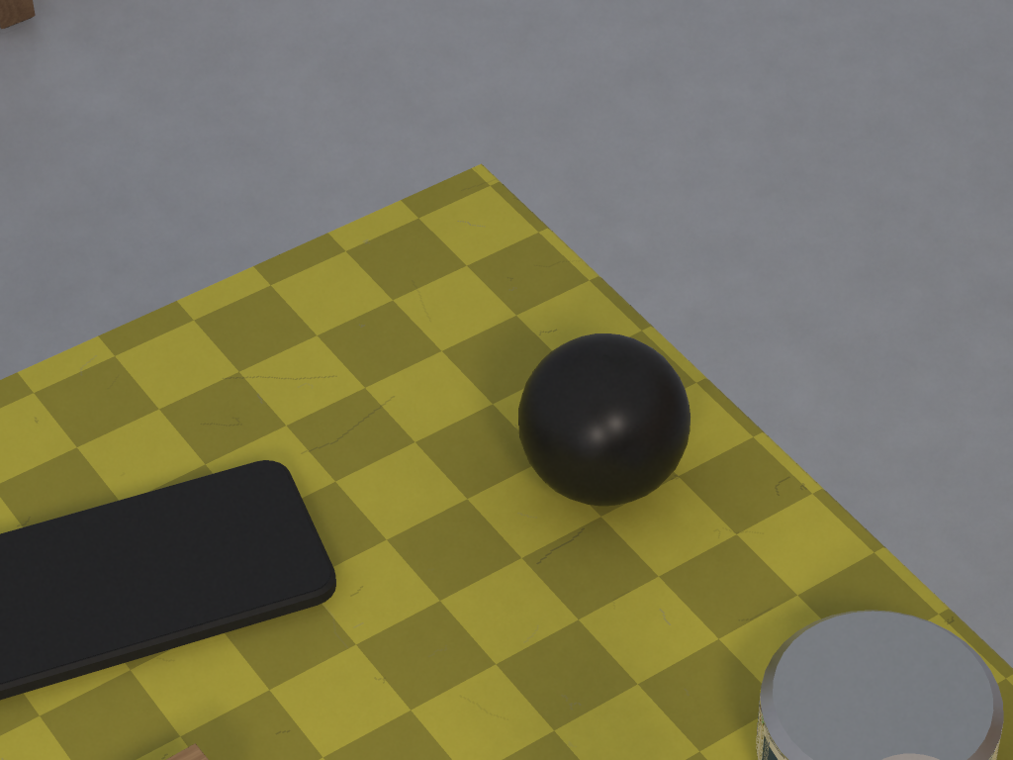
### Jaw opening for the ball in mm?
65 mm

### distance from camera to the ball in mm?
1009 mm

